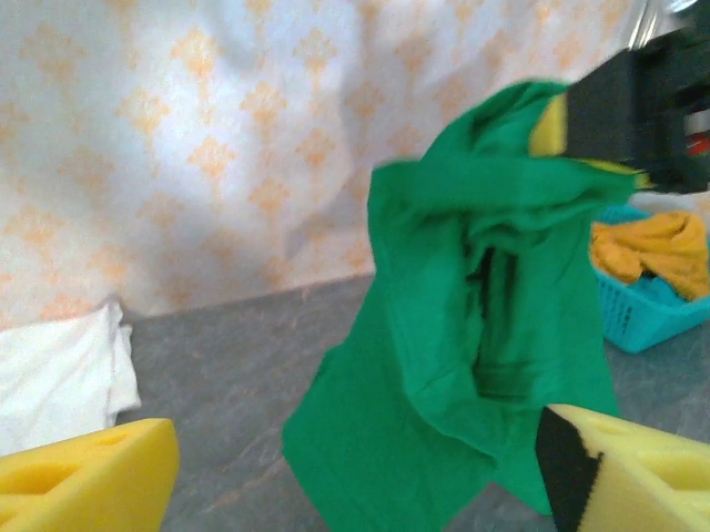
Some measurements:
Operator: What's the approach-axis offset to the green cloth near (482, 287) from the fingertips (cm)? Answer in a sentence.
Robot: The approach depth from the fingertips to the green cloth is about 17 cm.
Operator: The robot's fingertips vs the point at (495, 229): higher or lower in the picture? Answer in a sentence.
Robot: In the picture, the robot's fingertips appear lower than the point at (495, 229).
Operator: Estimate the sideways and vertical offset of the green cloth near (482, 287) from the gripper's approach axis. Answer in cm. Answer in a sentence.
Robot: The in-plane displacement from the gripper axis to the green cloth near (482, 287) amounts to 8 cm right and 6 cm down.
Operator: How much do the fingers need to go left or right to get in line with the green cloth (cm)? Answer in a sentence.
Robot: Measured sideways from the fingers, the position of the green cloth is 8 cm right.
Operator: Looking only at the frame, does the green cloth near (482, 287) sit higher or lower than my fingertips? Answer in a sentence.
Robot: The green cloth near (482, 287) is higher in the frame.
